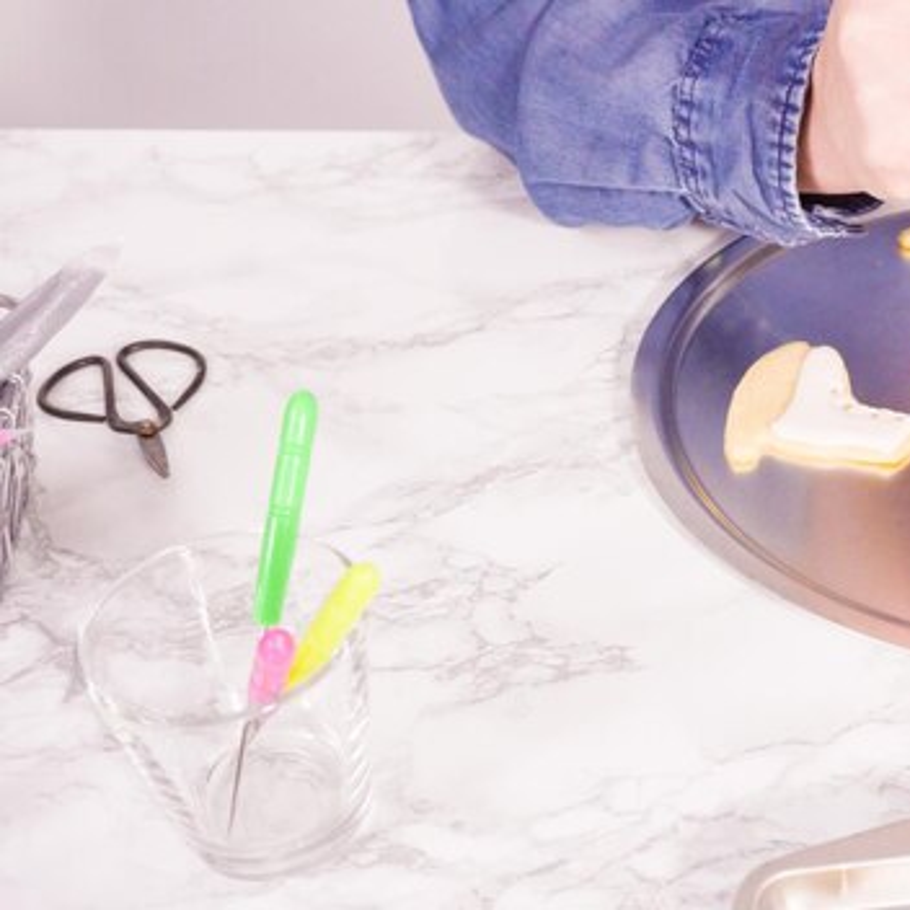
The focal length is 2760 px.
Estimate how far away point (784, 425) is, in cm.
110.5
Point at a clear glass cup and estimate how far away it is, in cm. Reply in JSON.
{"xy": [208, 712], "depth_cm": 97.3}
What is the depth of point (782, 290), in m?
1.21
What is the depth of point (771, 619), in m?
1.02
